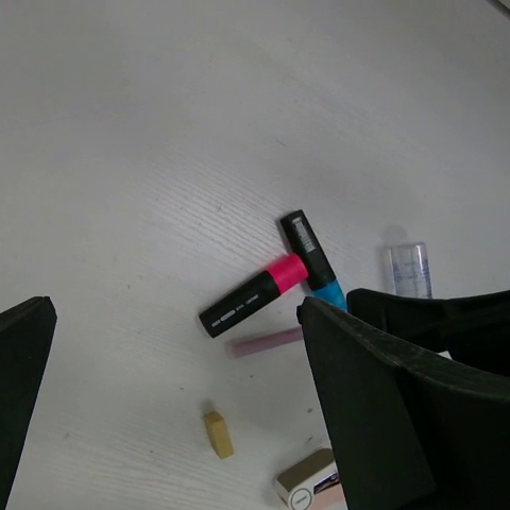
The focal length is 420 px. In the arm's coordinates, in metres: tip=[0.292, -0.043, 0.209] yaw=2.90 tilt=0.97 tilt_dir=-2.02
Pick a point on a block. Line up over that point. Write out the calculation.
Block: at (217, 429)
Spot straight below the gripper: (116, 293)
Offset right in the picture: about 0.082 m
Offset up in the picture: about -0.114 m
Picture right, in the arm's axes = (cos(yaw), sin(yaw)) = (cos(2.90), sin(2.90)) = (-0.971, 0.239)
Picture up, in the arm's axes = (-sin(yaw), cos(yaw)) = (-0.239, -0.971)
Move = offset right * picture right + offset up * picture up = 0.082 * (-0.971, 0.239) + (-0.114) * (-0.239, -0.971) = (-0.052, 0.130) m
Target = tip + move = (0.292, -0.043) + (-0.052, 0.130) = (0.240, 0.087) m
Distance to move = sqrt((-0.052)^2 + 0.130^2) = 0.140 m
Lined up to begin with (within 0.02 m)? 0.140 >= 0.02, so no
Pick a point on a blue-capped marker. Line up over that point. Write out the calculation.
Blue-capped marker: at (302, 239)
Spot straight below the gripper: (116, 293)
Offset right in the picture: about 0.165 m
Offset up in the picture: about 0.047 m
Picture right, in the arm's axes = (cos(yaw), sin(yaw)) = (cos(2.90), sin(2.90)) = (-0.971, 0.239)
Picture up, in the arm's axes = (-sin(yaw), cos(yaw)) = (-0.239, -0.971)
Move = offset right * picture right + offset up * picture up = 0.165 * (-0.971, 0.239) + 0.047 * (-0.239, -0.971) = (-0.171, -0.006) m
Target = tip + move = (0.292, -0.043) + (-0.171, -0.006) = (0.121, -0.049) m
Distance to move = sqrt((-0.171)^2 + (-0.006)^2) = 0.171 m
Lined up to begin with (within 0.02 m)? 0.171 >= 0.02, so no
